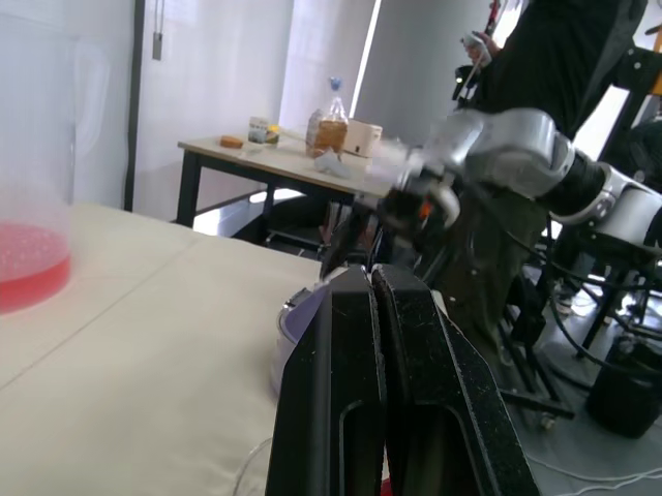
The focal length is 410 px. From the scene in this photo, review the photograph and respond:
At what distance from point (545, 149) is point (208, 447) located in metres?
0.355

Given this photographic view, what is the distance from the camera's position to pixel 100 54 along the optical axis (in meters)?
0.438

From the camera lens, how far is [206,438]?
0.300 metres

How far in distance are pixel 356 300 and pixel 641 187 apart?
1.341ft

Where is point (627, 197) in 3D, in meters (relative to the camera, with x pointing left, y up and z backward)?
(-0.268, 0.046, -0.364)

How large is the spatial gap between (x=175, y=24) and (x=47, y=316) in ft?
3.624

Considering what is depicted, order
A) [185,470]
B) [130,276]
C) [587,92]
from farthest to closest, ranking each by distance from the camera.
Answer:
1. [587,92]
2. [130,276]
3. [185,470]

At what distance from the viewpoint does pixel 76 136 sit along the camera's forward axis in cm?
40.5

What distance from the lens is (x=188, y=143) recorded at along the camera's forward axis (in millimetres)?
1214

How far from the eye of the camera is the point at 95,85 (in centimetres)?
43.2

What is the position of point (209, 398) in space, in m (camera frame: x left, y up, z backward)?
(0.102, -0.126, -0.338)

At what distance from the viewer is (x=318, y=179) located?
3.964 feet

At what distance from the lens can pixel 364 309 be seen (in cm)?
7.2

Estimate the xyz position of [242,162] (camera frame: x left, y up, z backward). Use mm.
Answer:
(268, 255, -1214)

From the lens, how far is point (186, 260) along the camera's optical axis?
1.849 feet

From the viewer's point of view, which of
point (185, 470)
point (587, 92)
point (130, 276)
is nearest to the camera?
point (185, 470)

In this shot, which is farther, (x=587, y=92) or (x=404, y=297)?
(x=587, y=92)

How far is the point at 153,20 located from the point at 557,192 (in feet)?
3.829

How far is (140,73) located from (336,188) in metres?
0.626

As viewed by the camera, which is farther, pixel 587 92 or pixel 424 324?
pixel 587 92

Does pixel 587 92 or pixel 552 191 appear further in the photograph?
pixel 587 92

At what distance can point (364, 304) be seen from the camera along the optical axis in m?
0.073

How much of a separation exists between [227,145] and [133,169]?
295 mm
